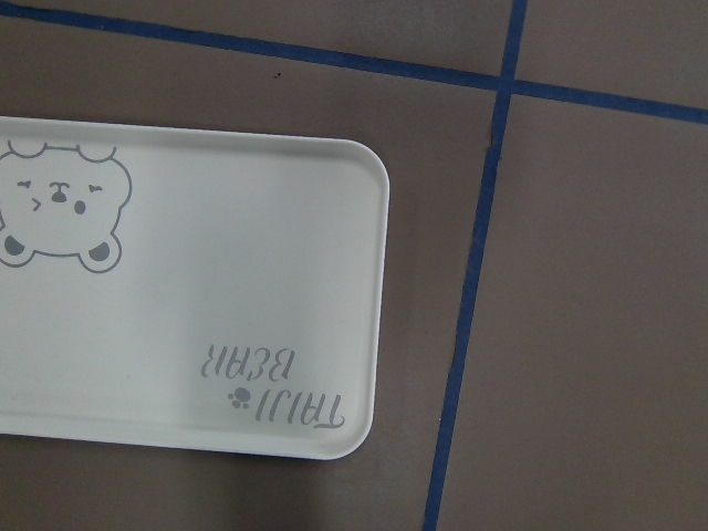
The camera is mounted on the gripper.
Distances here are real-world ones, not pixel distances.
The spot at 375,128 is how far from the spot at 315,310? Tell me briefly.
approx 5.3 in

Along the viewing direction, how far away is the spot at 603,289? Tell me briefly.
14.4 in, roughly.

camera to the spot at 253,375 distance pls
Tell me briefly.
It's about 14.5 in away.

